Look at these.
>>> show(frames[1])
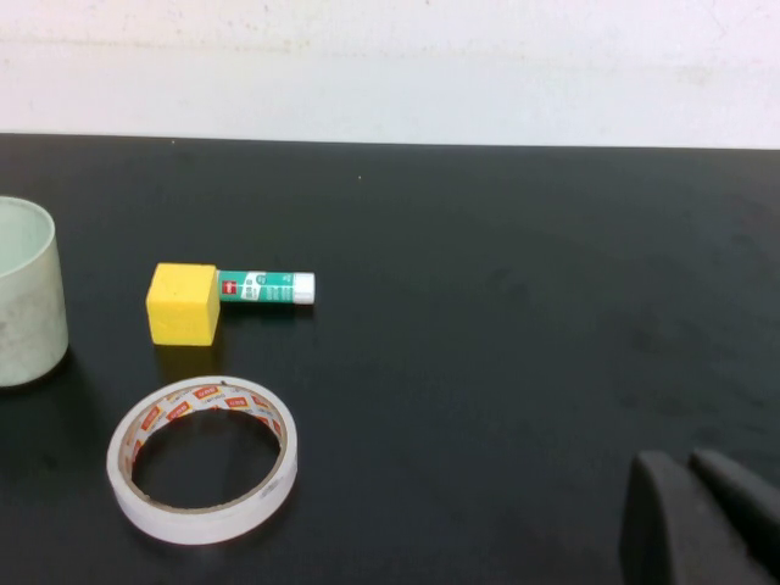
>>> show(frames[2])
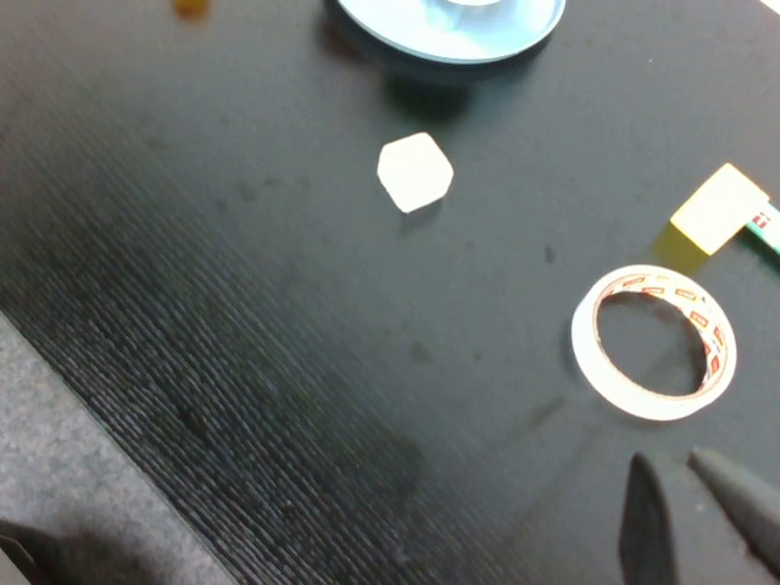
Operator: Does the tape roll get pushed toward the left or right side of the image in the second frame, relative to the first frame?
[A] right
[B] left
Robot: A
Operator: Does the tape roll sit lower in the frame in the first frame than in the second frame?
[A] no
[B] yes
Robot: B
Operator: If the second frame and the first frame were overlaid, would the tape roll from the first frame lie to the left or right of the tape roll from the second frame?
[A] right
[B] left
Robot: B
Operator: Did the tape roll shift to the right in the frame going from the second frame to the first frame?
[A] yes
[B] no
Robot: B
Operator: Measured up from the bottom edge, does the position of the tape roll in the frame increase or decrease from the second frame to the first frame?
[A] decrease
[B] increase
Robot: A
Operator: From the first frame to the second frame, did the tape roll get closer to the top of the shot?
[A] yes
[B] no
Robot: A
